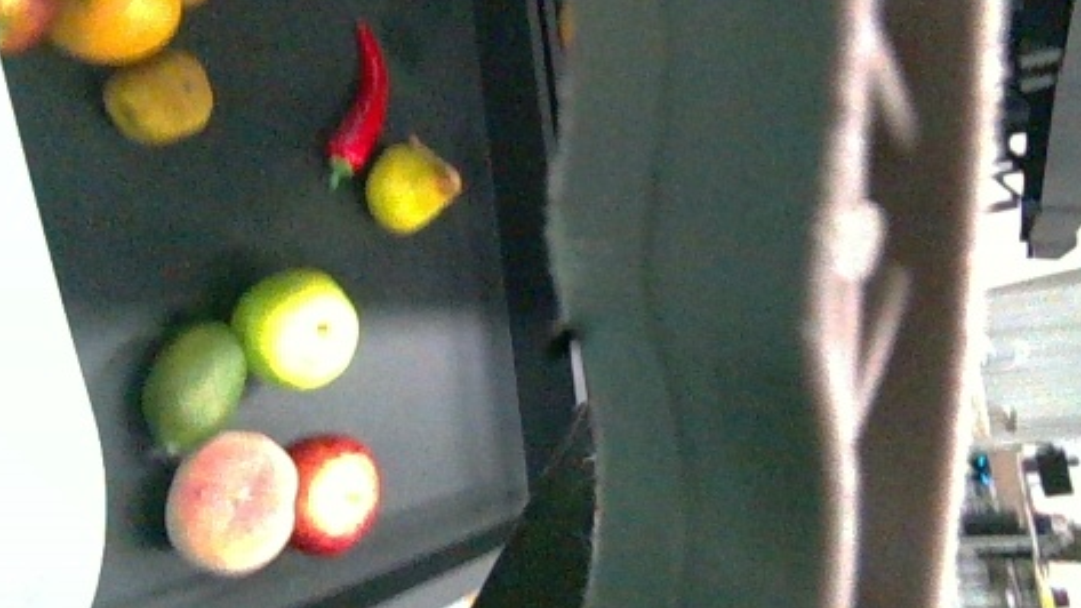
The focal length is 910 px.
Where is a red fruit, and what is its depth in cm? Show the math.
Pixel: (339, 483)
Edge pixels: (334, 435), (336, 551)
Apparent size = √((336 - 334)² + (551 - 435)²) = 116 px
Real size ≈ 7.5 cm
Distance = focal length × real size / apparent size = 910 × 7.5 / 116 = 58.8 cm
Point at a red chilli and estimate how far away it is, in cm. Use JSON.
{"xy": [350, 149], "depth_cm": 71.8}
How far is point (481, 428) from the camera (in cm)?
87.5
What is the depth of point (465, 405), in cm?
85.6
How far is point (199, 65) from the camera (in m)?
0.623
